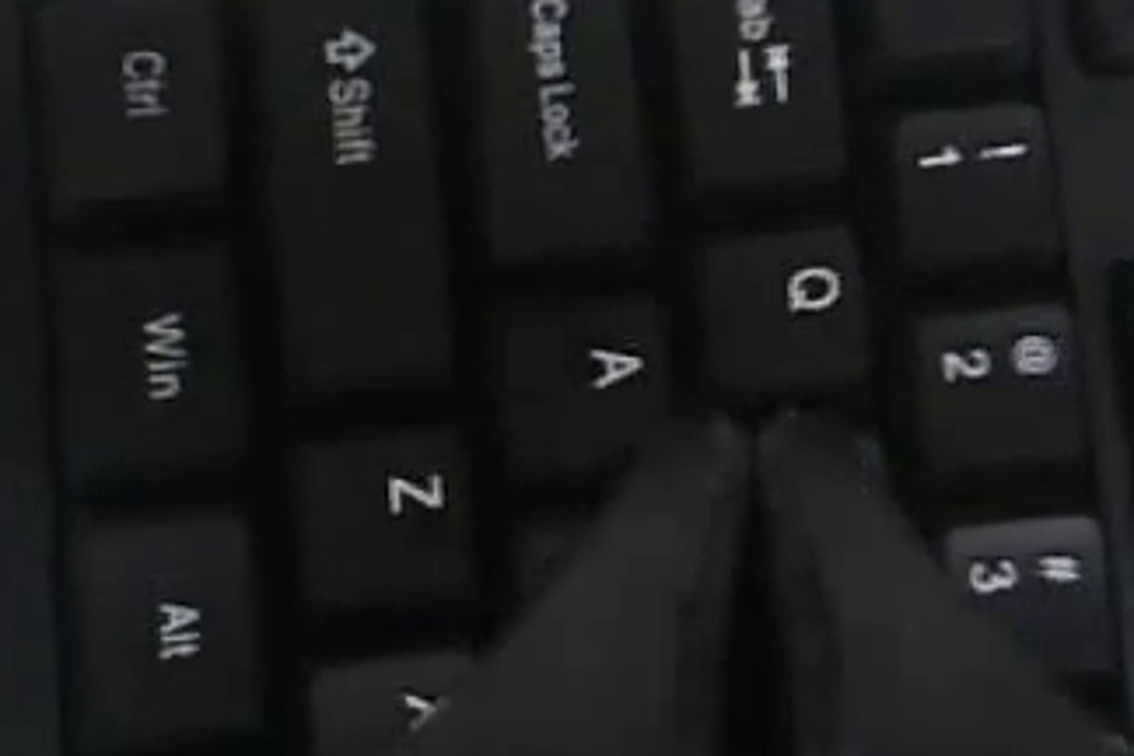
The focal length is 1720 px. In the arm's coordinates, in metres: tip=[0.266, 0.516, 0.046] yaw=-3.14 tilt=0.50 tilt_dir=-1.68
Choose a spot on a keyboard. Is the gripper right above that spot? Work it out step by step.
Keyboard: pixel (316, 239)
Where the gripper would land: (700, 560)
Error right in the image ≈ -0.036 m
Error up in the image ≈ 0.030 m
Image right, in the arm's axes = (cos(yaw), sin(yaw)) = (cos(-3.14), sin(-3.14)) = (-1.000, -0.002)
Image up, in the arm's axes = (-sin(yaw), cos(yaw)) = (0.002, -1.000)
Move = error right × image right + error up × image up = -0.036 × (-1.000, -0.002) + 0.030 × (0.002, -1.000) = (0.036, -0.030) m
Target = tip + move = (0.266, 0.516) + (0.036, -0.030) = (0.302, 0.486) m
Distance to move = √(0.036² + (-0.030)²) = 0.047 m
Lined up (within 0.02 m)? 0.047 ≥ 0.02, so no
